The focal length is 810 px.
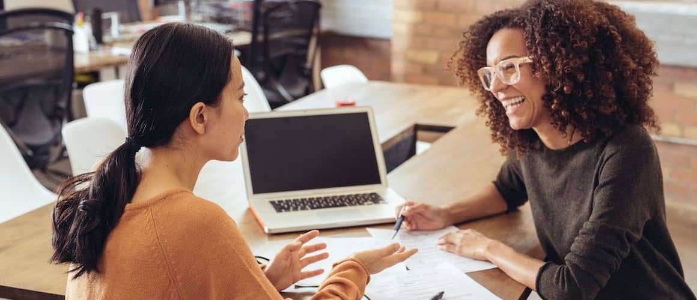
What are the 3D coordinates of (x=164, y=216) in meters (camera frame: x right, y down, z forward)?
(-0.26, 0.10, 1.17)

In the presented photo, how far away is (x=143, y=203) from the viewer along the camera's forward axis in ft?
3.89

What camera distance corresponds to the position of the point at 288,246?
1578 millimetres

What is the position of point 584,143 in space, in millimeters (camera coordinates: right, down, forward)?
(486, -13, 1670)

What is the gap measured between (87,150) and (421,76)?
303cm

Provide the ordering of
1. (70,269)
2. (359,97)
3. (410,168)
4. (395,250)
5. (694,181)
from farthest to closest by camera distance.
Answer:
1. (694,181)
2. (359,97)
3. (410,168)
4. (395,250)
5. (70,269)

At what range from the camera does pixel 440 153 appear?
2.53 meters

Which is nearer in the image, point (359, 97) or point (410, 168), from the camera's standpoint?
point (410, 168)

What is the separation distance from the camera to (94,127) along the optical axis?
2541mm

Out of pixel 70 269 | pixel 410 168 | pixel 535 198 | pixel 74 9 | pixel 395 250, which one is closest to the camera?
pixel 70 269

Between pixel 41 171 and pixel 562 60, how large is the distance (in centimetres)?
346

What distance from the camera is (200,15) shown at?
569cm

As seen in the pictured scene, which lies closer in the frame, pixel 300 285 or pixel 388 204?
pixel 300 285

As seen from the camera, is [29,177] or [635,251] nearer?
[635,251]

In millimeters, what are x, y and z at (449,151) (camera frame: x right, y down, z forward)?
(319, 5, 2561)

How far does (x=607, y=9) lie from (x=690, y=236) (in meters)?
1.13

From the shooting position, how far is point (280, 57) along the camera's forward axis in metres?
5.10

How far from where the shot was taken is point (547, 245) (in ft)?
5.92

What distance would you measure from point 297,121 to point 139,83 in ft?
2.97

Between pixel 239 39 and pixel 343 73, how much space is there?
1.33m

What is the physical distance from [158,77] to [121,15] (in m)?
4.52

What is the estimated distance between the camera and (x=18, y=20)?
12.8 ft

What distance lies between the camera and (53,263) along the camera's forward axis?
1.58 m
